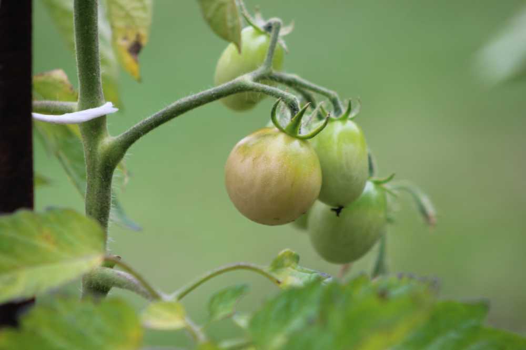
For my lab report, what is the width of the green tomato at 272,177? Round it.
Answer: Looks like 3cm.
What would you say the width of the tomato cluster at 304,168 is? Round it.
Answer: My estimate is 5cm.
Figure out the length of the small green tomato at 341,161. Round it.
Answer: Around 4cm long.
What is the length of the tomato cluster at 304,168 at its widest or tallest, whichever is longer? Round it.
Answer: That's around 9cm.
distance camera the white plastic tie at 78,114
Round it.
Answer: It's about 33cm away.
